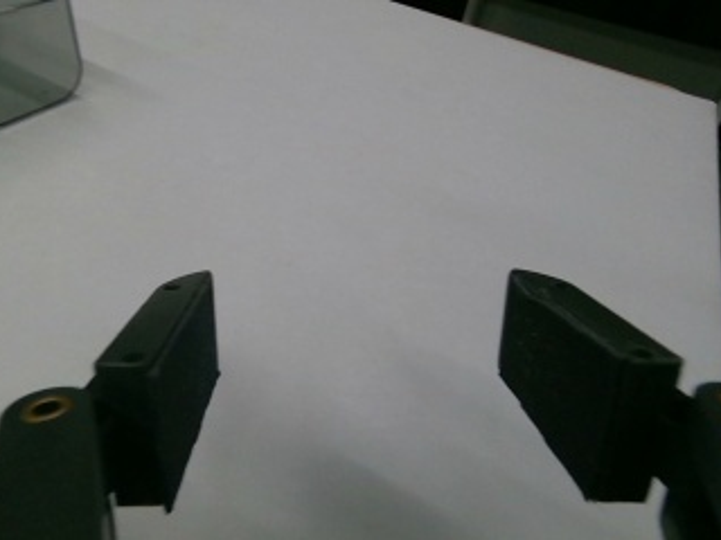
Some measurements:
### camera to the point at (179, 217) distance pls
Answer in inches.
About 7.2in.

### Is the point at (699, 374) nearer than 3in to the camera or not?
No.

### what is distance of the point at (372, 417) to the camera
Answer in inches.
It's roughly 5.5in from the lens.

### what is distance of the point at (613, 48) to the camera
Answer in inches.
60.1in, roughly.

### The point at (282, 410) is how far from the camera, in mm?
134mm from the camera.

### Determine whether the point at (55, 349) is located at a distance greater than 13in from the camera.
No.

